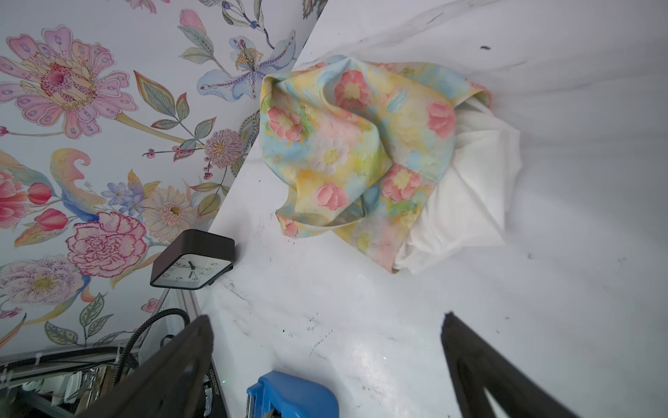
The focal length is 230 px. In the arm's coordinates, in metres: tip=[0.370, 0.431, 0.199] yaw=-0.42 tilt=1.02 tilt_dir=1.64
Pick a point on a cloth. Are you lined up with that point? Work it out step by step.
Cloth: pixel (358, 122)
Where the gripper would land, going straight down: (436, 311)
Error right in the picture ≈ -0.028 m
Error up in the picture ≈ 0.173 m
Picture right, in the arm's axes = (cos(yaw), sin(yaw)) = (cos(-0.42), sin(-0.42)) = (0.913, -0.408)
Picture up, in the arm's axes = (-sin(yaw), cos(yaw)) = (0.408, 0.913)
Move = error right × picture right + error up × picture up = -0.028 × (0.913, -0.408) + 0.173 × (0.408, 0.913) = (0.045, 0.169) m
New position = tip + move = (0.370, 0.431) + (0.045, 0.169) = (0.415, 0.600) m
Length of the move = √(0.045² + 0.169²) = 0.175 m
Lined up (within 0.02 m)? 0.175 ≥ 0.02, so no
